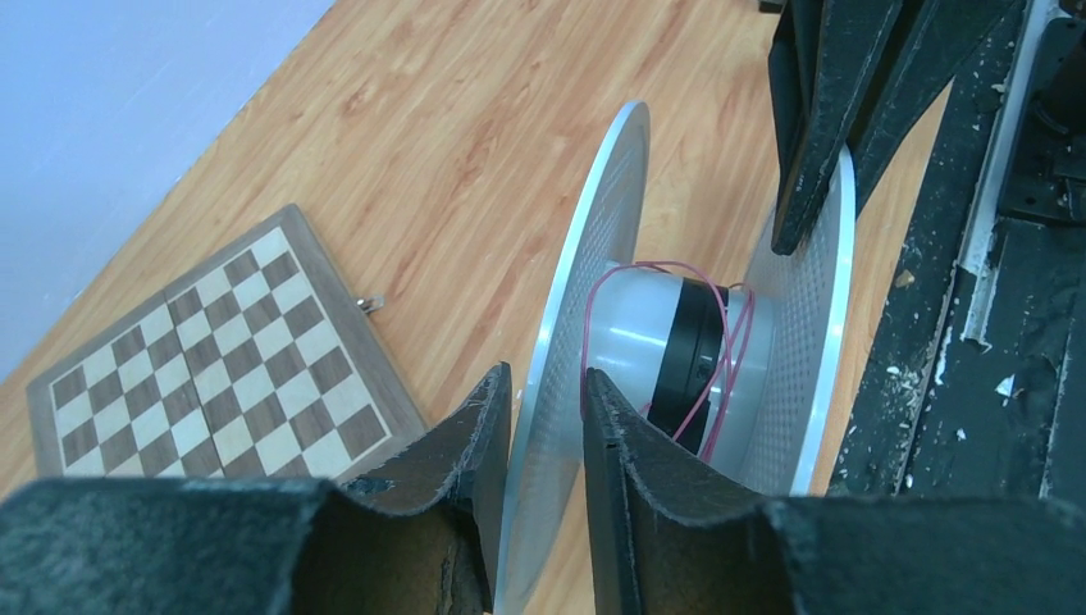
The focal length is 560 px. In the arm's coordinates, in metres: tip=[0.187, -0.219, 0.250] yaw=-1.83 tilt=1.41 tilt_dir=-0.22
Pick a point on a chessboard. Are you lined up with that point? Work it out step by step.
Chessboard: pixel (236, 383)
Where the gripper would land if lowered straight down: (547, 377)
Offset right in the picture ≈ -0.313 m
Offset up in the picture ≈ 0.106 m
Picture right, in the arm's axes = (cos(yaw), sin(yaw)) = (cos(-1.83), sin(-1.83)) = (-0.256, -0.967)
Picture up, in the arm's axes = (-sin(yaw), cos(yaw)) = (0.967, -0.256)
Move = offset right · picture right + offset up · picture up = -0.313 · (-0.256, -0.967) + 0.106 · (0.967, -0.256) = (0.183, 0.276) m
New position = tip + move = (0.187, -0.219) + (0.183, 0.276) = (0.370, 0.057) m
Distance to move = √(0.183² + 0.276²) = 0.331 m
Lined up (within 0.02 m)? 0.331 ≥ 0.02, so no
